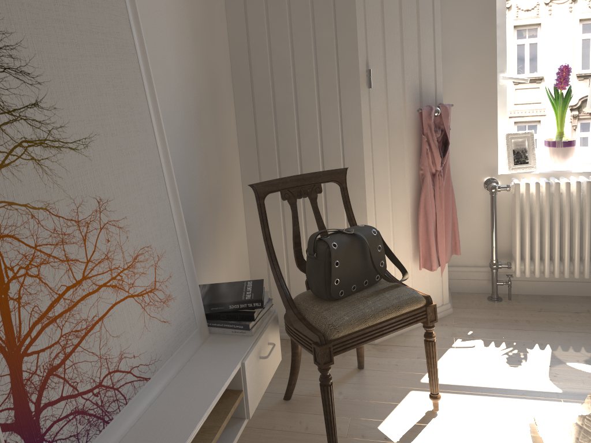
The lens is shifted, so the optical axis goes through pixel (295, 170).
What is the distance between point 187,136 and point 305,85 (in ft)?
2.13

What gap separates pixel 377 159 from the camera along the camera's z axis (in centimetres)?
238

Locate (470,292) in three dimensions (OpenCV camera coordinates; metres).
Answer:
(1.01, 0.71, 2.96)

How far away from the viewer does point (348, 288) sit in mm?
1843

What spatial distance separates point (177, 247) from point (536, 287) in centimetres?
217

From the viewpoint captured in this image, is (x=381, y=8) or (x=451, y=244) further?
(x=451, y=244)

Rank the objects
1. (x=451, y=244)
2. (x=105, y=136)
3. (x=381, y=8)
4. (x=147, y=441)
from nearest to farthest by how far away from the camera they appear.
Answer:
(x=147, y=441), (x=105, y=136), (x=381, y=8), (x=451, y=244)

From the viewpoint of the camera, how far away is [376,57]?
7.60 feet

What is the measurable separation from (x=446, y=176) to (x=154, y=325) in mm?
1693

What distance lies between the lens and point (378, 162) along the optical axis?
238 centimetres

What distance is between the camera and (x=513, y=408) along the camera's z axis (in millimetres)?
1913

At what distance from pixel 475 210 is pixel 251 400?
1.80 metres

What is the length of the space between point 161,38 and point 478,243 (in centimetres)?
208

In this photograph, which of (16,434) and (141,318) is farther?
(141,318)

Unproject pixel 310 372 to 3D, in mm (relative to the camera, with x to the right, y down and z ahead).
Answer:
(65, 898, 2261)

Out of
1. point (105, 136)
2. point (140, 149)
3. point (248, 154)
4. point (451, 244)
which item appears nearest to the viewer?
point (105, 136)

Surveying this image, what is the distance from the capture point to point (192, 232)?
78.0 inches

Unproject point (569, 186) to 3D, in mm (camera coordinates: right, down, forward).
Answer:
(1396, 83, 2590)

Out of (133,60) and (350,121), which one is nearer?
(133,60)

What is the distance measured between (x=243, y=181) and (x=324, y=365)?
42.9 inches

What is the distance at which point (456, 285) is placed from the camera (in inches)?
117

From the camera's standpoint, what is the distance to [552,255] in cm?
274

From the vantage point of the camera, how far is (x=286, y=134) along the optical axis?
7.91 ft
